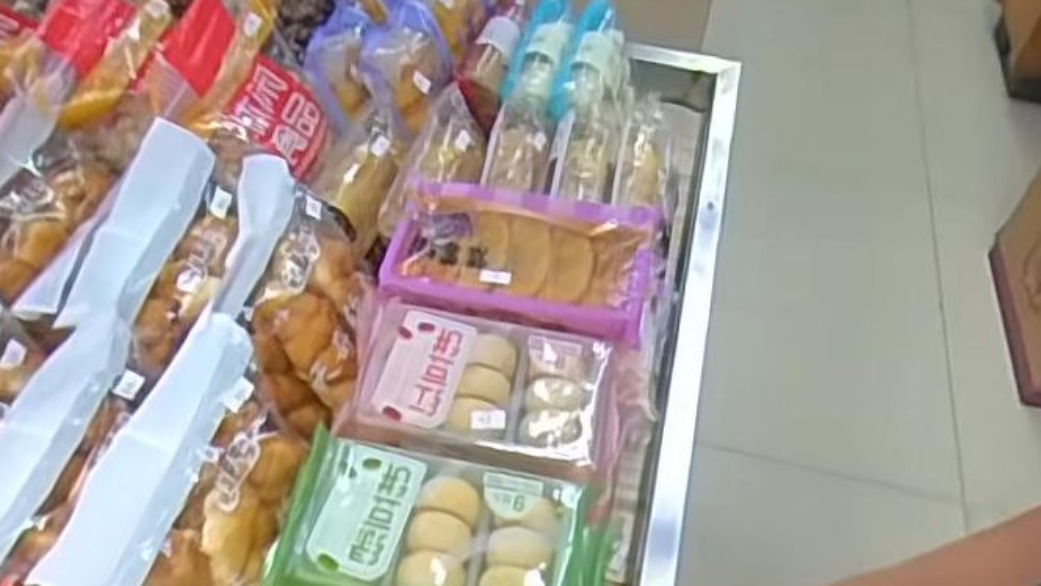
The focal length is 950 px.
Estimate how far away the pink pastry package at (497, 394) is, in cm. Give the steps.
Endpoints: (360, 369), (621, 436)
True span ≈ 17.9 cm
Apparent span = √((621 − 360)² + (436 − 369)²) = 269 px
Depth = focal length × true span / apparent span = 950 × 17.9 / 269 = 63.2 cm
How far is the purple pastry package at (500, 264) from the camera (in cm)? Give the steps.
Endpoints: (390, 239), (651, 290)
True span ≈ 19.0 cm
Apparent span = √((651 − 390)² + (290 − 239)²) = 266 px
Depth = focal length × true span / apparent span = 950 × 19.0 / 266 = 67.9 cm
